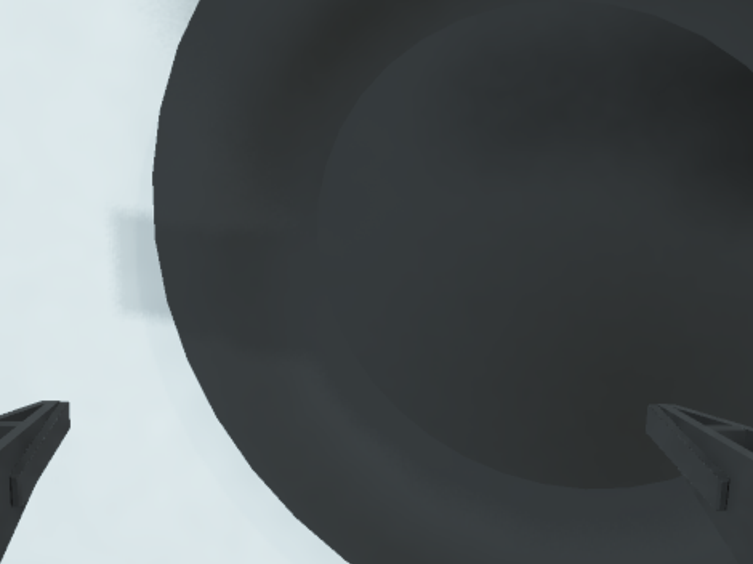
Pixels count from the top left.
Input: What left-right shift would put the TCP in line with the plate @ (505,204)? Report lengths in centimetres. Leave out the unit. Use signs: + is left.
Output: -4.2
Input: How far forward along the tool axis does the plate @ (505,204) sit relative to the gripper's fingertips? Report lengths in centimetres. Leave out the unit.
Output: 8.1
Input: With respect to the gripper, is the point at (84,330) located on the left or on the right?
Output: left
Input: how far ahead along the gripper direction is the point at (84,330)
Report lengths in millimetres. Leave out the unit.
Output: 157
